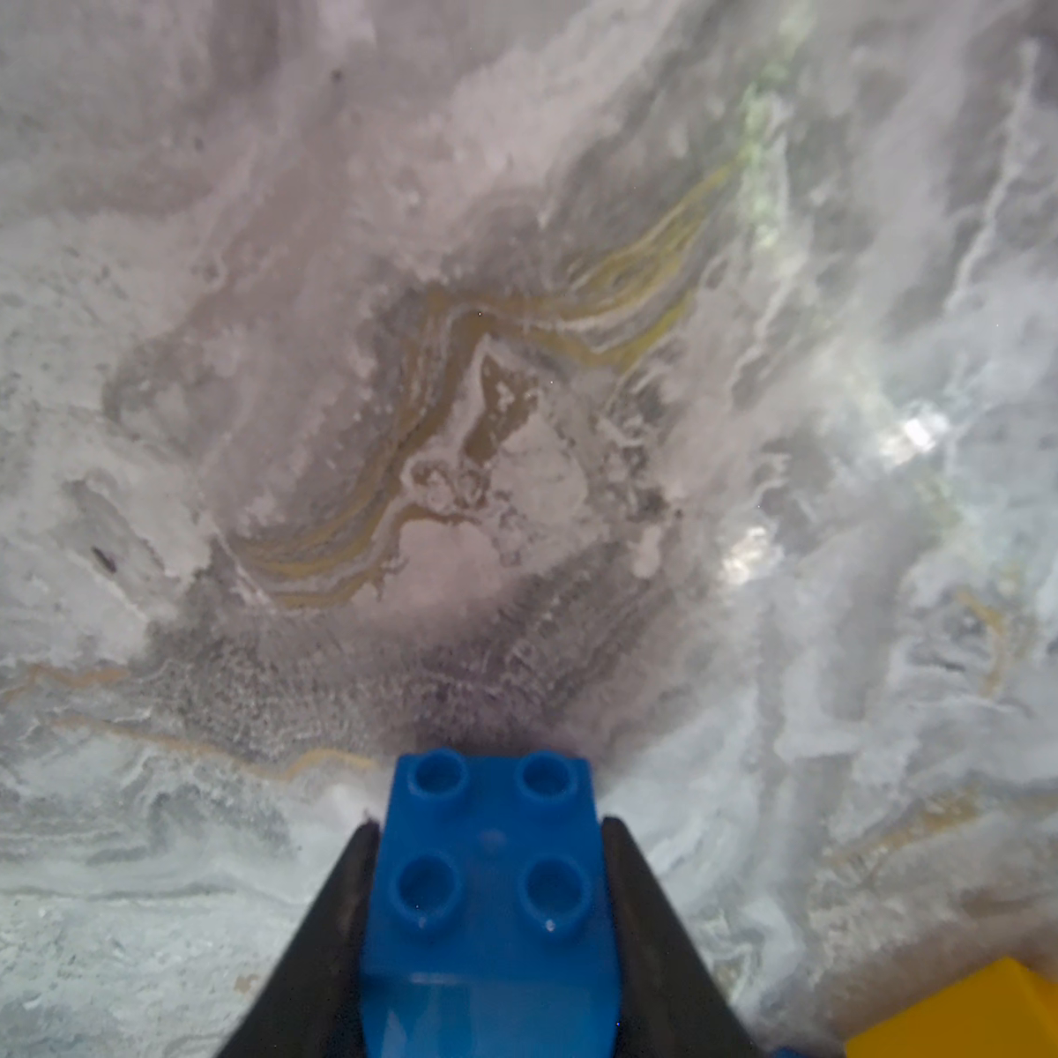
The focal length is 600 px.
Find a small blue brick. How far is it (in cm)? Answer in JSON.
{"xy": [487, 953], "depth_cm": 7.2}
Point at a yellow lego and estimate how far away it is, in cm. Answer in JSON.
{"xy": [998, 1016], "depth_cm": 10.3}
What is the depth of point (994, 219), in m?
0.064
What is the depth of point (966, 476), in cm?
7.5
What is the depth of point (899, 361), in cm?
7.0
